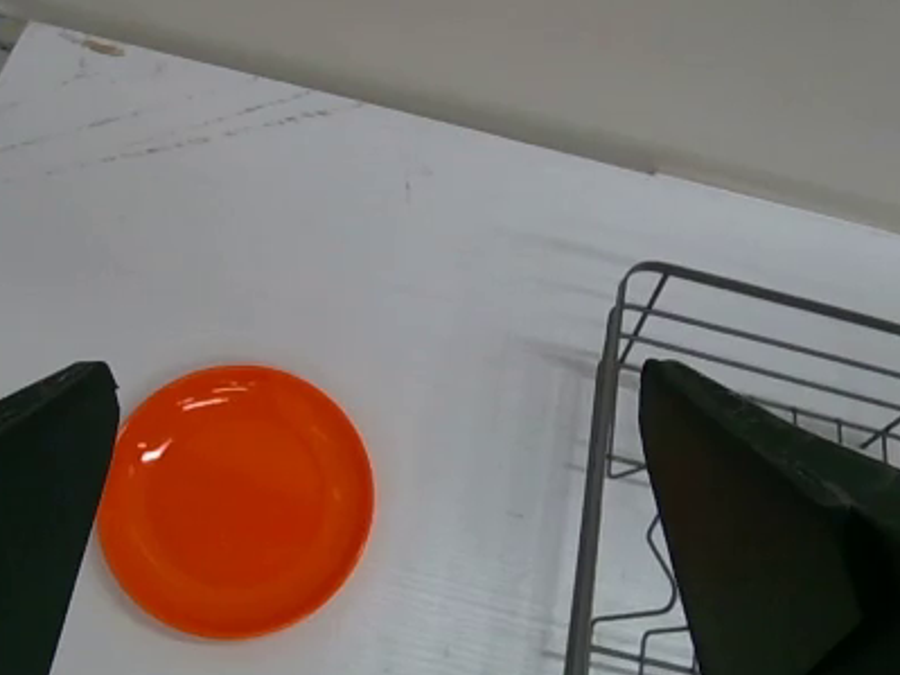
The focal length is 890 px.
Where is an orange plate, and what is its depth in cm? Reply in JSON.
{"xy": [235, 513], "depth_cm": 49.5}
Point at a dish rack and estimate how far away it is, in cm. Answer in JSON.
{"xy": [828, 366], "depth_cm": 60.6}
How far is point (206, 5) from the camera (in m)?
0.606
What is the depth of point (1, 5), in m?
0.640
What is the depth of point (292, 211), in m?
0.593
